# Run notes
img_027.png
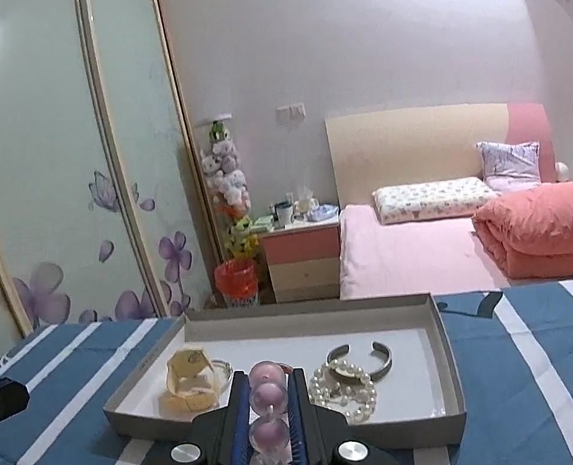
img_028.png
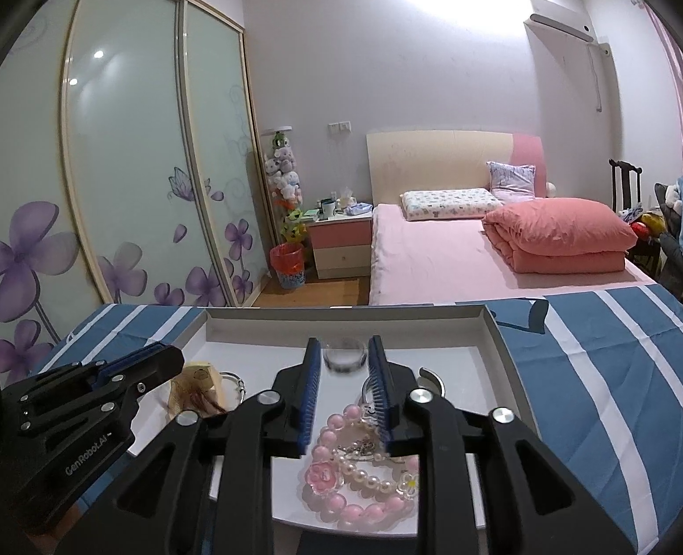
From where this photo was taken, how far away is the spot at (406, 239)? Its depth is about 1.37 m.
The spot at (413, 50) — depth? The camera is 1.49 m from the spot at (413, 50).
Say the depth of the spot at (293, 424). Maybe 0.07 m.
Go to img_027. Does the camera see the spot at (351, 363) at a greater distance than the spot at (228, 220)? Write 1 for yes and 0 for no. 0
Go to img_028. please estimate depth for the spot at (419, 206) 1.61 m, roughly.
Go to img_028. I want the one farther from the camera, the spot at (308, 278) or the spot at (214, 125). I think the spot at (308, 278).
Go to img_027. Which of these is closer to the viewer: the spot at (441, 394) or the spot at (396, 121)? the spot at (441, 394)
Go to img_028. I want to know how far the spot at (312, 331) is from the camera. Looks like 0.29 m.
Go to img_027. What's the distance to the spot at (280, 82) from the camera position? 2.19 m, roughly.
